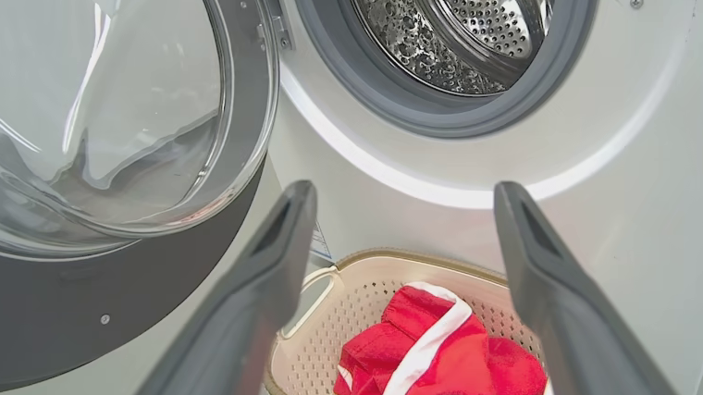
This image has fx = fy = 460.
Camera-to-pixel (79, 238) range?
32.2 centimetres
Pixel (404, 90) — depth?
48.0 centimetres
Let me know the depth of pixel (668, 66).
28.5 centimetres
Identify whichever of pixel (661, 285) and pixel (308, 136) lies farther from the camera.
pixel (308, 136)
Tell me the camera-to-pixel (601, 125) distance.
34.7 centimetres
